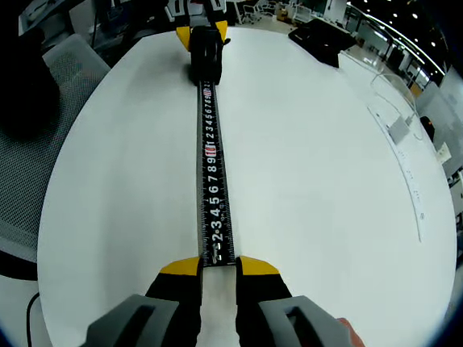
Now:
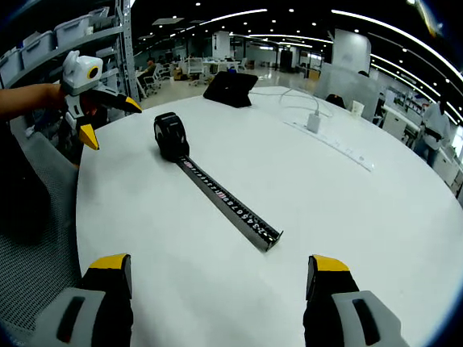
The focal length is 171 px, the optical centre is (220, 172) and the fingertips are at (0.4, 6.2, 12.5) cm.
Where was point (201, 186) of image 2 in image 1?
[199, 124]
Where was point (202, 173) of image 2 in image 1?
[213, 111]
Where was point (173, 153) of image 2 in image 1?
[198, 74]
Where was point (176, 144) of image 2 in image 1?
[206, 62]
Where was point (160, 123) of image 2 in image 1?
[196, 33]
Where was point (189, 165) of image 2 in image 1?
[207, 94]
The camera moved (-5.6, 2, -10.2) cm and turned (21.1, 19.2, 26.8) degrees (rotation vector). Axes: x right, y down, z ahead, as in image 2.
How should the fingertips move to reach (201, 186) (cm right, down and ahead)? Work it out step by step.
In image 1: (199, 124)
Lens distortion: small
Without the rotation = (199, 124) rotated by (-21.1, -19.2, -26.8) degrees = (132, 215)
Disparity in x = 132 - 201 = -69 px
Pixels from centre = 132 - 220 = -88 px
Depth = (focal length * move right - pixels from centre * move ahead) / disparity = (171 * (-5.6) - (-88) * (-10.2)) / (-69) = (-957.6 - 897.6) / (-69) = -1855.2 / (-69) = 26.9 cm
Right of the camera = (x - centre x) * depth / focal length = (201 - 220) * 26.9 / 171 = -3.0 cm
Down from the camera = (y - centre y) * depth / focal length = (186 - 172) * 26.9 / 171 = 2.2 cm
From the fingertips = (right, down, depth) - fingertips = (-3.0, 2.2, 26.9) - (0.4, 6.2, 12.5) = (-3.4, -4.0, 14.4) cm
Between the fingers? no
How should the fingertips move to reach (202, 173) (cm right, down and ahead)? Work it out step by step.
In image 1: (213, 111)
Lens distortion: small
Without the rotation = (213, 111) rotated by (-21.1, -19.2, -26.8) degrees = (142, 196)
Disparity in x = 142 - 202 = -60 px
Pixels from centre = 142 - 220 = -78 px
Depth = (focal length * move right - pixels from centre * move ahead) / disparity = (171 * (-5.6) - (-78) * (-10.2)) / (-60) = (-957.6 - 795.6) / (-60) = -1753.2 / (-60) = 29.2 cm
Right of the camera = (x - centre x) * depth / focal length = (202 - 220) * 29.2 / 171 = -3.1 cm
Down from the camera = (y - centre y) * depth / focal length = (173 - 172) * 29.2 / 171 = 0.2 cm
From the fingertips = (right, down, depth) - fingertips = (-3.1, 0.2, 29.2) - (0.4, 6.2, 12.5) = (-3.5, -6.0, 16.7) cm
Between the fingers? no
